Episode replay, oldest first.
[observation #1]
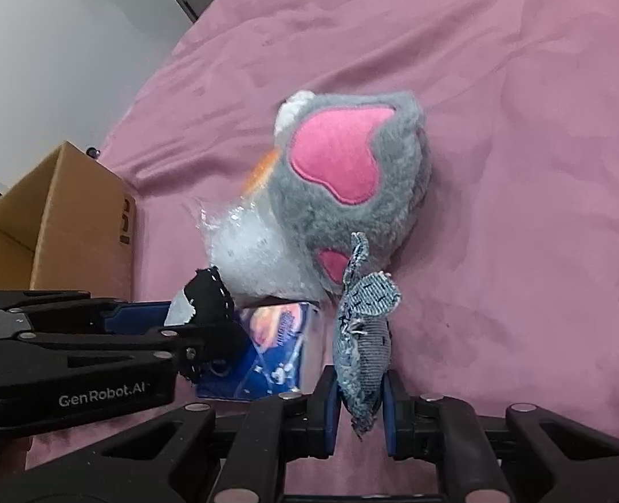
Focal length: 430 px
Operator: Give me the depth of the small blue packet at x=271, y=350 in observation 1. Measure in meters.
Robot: 0.21 meters
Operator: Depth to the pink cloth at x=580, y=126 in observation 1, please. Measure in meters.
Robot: 0.20 meters
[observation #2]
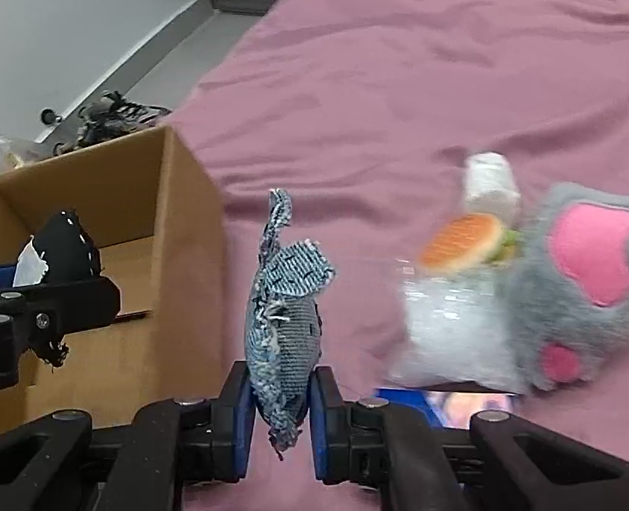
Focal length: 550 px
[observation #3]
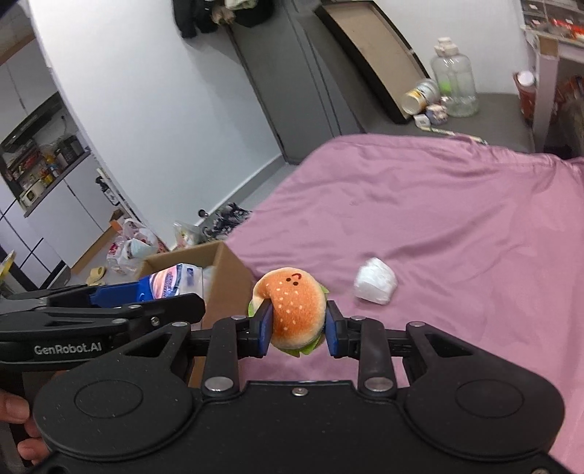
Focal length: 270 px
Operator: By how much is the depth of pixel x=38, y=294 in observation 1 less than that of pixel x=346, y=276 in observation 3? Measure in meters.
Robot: 0.13 meters
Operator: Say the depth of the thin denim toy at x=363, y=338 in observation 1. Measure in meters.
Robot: 0.13 meters
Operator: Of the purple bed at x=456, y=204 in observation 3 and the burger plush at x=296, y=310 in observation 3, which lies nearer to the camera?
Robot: The burger plush
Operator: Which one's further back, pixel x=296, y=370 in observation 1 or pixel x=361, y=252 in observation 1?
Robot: Pixel x=296, y=370 in observation 1
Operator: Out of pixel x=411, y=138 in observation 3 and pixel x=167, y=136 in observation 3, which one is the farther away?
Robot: Pixel x=167, y=136 in observation 3
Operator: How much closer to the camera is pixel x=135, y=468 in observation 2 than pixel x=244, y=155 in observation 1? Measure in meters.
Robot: 0.26 meters
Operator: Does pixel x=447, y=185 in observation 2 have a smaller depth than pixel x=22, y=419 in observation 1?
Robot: No
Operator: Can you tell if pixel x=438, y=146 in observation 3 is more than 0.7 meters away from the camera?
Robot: No
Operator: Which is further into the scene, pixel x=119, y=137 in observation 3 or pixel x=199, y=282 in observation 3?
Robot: Pixel x=119, y=137 in observation 3
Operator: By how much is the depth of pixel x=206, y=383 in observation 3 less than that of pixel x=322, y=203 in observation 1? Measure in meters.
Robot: 0.13 meters
